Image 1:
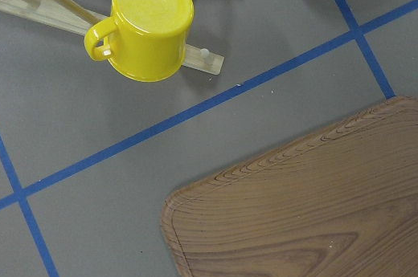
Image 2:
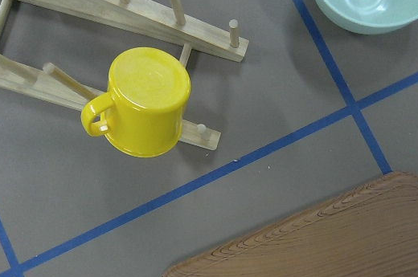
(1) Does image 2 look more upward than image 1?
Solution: Yes
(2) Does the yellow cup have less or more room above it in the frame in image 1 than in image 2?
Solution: Less
